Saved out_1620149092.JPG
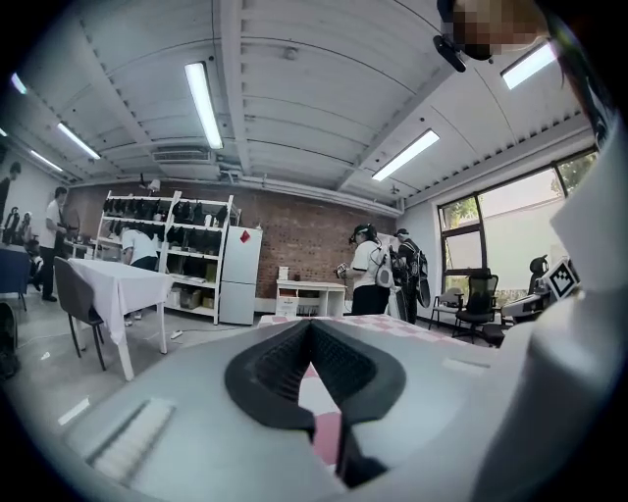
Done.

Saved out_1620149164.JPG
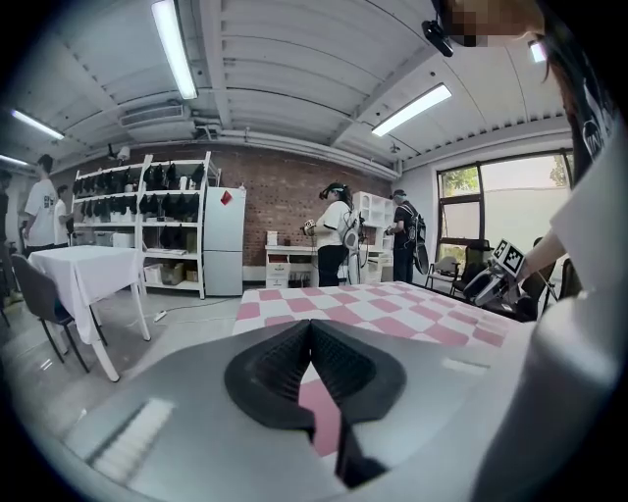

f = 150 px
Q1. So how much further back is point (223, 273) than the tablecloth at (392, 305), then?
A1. 145 cm

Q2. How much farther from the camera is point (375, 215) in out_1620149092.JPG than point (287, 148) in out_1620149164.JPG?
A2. 124 cm

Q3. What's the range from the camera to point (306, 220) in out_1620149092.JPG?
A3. 307 cm

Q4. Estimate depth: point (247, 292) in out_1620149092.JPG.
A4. 205 cm

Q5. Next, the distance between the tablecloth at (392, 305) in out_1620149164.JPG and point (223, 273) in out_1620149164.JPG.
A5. 201 cm

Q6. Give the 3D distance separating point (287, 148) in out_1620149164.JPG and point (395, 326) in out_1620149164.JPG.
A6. 288 cm

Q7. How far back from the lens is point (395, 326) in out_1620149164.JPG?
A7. 26 cm

